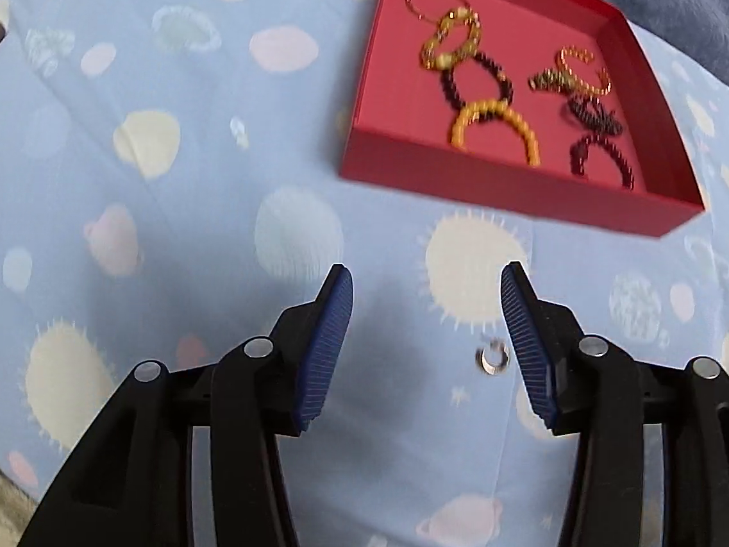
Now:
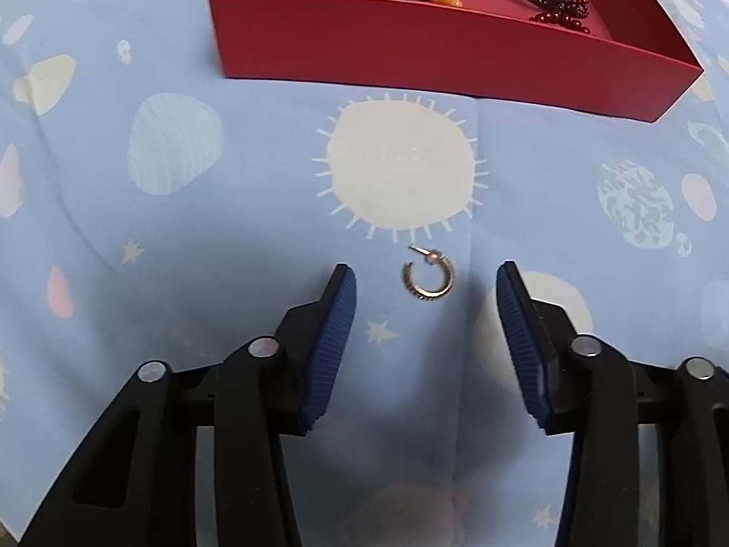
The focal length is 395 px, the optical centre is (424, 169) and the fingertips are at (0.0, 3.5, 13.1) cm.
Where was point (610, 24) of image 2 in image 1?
[638, 148]
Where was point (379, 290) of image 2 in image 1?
[459, 366]
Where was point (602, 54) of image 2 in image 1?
[628, 200]
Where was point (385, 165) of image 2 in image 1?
[467, 273]
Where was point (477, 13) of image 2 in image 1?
[542, 173]
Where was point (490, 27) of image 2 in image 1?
[550, 182]
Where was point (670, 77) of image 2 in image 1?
[678, 213]
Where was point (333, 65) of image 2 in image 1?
[431, 184]
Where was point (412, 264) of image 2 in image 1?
[483, 349]
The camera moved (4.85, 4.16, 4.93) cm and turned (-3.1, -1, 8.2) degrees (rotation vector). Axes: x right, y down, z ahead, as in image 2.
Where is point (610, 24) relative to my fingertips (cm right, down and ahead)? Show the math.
In image 1: (638, 148)
Lens distortion: too large to triangulate
Estimated depth ≈ 25.1 cm
Right of the camera ≈ 13.5 cm
Down from the camera ≈ -10.5 cm
From the fingertips = (right, down, depth) − fingertips = (13.5, -10.5, 25.1) − (0.0, 3.5, 13.1) = (13.5, -14.0, 12.0) cm
Is that point where the fingertips would close? no
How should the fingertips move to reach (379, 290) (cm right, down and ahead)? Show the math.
In image 1: (459, 366)
Lens distortion: too large to triangulate
Estimated depth ≈ 13.0 cm
Right of the camera = (x − centre x) × depth ÷ focal length = (379 − 424) × 13.0 ÷ 395 = -1.5 cm
Down from the camera = (y − centre y) × depth ÷ focal length = (290 − 169) × 13.0 ÷ 395 = 4.0 cm
From the fingertips = (right, down, depth) − fingertips = (-1.5, 4.0, 13.0) − (0.0, 3.5, 13.1) = (-1.5, 0.5, -0.1) cm
Is that point where the fingertips would close? yes
